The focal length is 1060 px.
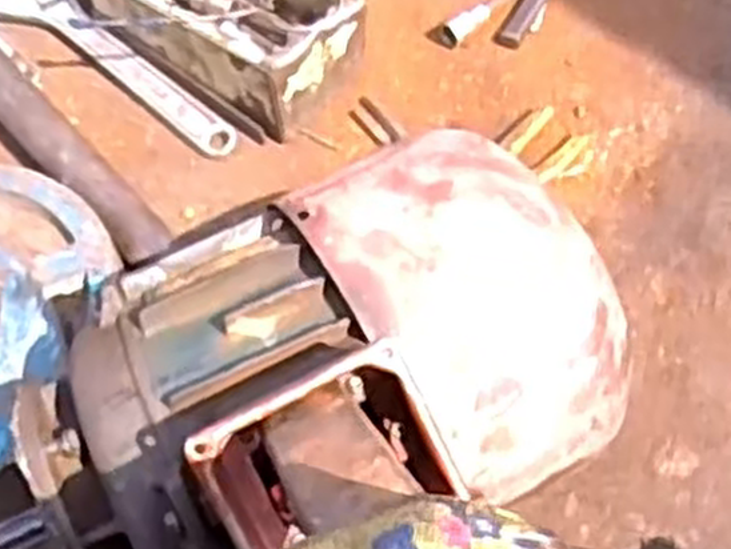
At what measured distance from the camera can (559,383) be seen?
503 millimetres

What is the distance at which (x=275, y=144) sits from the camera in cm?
79.8

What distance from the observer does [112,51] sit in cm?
84.0

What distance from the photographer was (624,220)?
2.427ft

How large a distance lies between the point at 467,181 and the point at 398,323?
0.082m

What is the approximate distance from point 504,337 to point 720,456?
0.761ft

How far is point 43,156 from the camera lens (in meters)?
0.759

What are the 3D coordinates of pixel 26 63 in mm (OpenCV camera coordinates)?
(-268, -168, 856)

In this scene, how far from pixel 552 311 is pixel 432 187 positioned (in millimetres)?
85

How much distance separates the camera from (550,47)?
2.697 ft

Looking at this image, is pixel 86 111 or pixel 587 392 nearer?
pixel 587 392

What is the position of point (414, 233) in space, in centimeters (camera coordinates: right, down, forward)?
(2.4, -2.0, 50.6)

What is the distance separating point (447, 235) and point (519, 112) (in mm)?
316

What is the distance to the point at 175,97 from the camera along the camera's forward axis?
0.820 metres

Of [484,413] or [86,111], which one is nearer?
[484,413]

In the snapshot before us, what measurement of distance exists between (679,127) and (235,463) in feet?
1.533

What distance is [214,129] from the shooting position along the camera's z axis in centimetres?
79.9

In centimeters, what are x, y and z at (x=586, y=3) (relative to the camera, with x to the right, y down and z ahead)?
(17.7, -21.8, 84.0)

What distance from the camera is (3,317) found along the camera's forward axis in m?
0.670

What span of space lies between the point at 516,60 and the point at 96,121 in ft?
1.079
